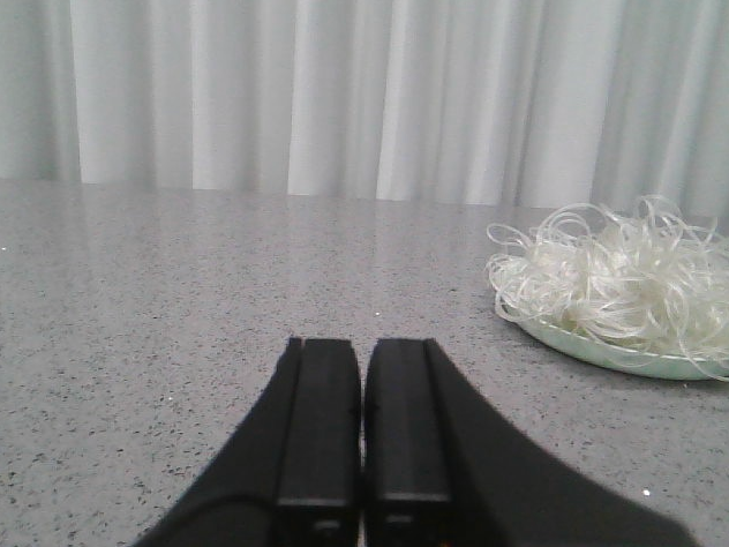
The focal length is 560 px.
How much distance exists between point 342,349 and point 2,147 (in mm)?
853

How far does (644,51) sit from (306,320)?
64.6cm

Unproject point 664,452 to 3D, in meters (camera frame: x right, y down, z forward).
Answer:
(0.148, 0.088, 0.286)

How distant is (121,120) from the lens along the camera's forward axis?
0.781 metres

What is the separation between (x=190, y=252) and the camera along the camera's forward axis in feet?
1.760

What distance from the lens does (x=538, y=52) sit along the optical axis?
762 millimetres

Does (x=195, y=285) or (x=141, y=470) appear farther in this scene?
(x=195, y=285)

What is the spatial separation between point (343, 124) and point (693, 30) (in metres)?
0.478

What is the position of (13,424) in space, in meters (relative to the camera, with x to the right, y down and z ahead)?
(-0.170, 0.073, 0.280)

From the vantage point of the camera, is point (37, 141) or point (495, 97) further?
point (37, 141)

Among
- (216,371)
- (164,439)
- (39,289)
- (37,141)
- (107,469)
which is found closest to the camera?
(107,469)

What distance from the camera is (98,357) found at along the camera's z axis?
1.132ft

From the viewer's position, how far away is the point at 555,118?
30.79 inches

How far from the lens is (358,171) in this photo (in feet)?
2.656

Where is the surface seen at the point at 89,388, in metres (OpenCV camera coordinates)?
(-0.149, 0.062, 0.312)

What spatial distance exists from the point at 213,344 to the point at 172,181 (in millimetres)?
512

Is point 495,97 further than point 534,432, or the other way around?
point 495,97

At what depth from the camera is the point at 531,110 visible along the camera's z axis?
79.6 centimetres

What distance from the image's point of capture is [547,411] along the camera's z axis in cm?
31.4

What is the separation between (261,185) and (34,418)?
0.569 m

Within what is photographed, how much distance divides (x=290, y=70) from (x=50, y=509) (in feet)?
2.098

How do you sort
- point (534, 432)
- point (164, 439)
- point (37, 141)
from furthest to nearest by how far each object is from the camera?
point (37, 141) > point (534, 432) > point (164, 439)

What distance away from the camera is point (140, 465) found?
25.7cm
